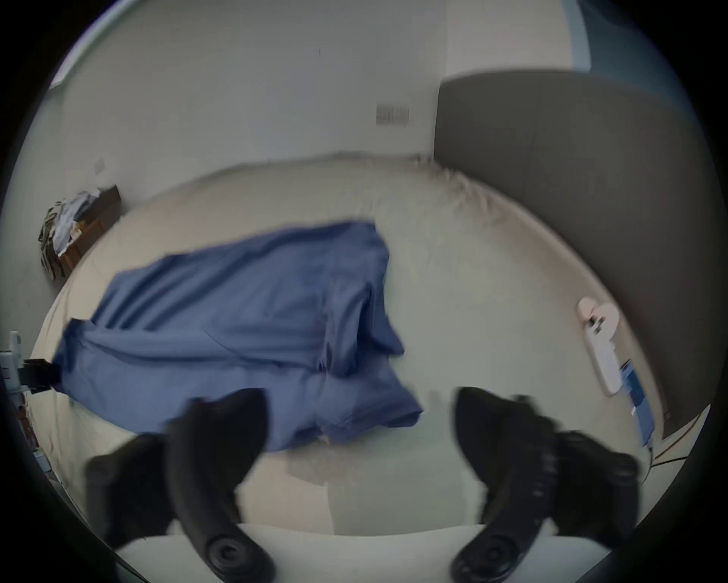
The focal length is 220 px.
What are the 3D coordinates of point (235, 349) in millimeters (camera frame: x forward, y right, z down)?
(206, -143, 63)

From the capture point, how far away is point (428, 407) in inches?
6.70

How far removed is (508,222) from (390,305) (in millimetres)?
437

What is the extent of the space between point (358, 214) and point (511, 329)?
357 millimetres

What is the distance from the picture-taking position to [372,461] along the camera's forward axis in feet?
0.45

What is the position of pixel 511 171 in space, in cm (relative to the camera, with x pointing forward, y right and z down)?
(49.9, 45.8, -37.4)

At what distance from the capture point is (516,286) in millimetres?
283

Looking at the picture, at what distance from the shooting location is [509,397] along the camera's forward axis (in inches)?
6.65

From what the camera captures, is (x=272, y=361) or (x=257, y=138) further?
(x=257, y=138)

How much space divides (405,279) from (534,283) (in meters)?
0.23

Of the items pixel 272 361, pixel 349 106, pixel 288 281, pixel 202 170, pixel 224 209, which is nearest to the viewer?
pixel 272 361

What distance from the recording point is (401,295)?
0.27 meters

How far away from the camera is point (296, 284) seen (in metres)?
0.25

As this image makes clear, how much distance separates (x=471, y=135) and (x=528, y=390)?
2.976 feet

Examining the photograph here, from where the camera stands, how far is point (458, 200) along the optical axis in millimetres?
532

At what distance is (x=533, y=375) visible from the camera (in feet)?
0.60

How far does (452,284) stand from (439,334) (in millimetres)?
90

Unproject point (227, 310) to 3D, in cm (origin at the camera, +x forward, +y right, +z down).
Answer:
(21.7, -15.8, 2.1)

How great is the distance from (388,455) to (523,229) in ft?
1.84

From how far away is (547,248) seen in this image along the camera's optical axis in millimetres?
377

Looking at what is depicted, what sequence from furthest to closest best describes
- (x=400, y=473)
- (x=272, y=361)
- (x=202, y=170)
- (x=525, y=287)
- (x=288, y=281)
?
(x=202, y=170) > (x=525, y=287) > (x=288, y=281) > (x=272, y=361) > (x=400, y=473)

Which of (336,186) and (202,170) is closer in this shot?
(336,186)

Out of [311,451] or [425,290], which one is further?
[425,290]
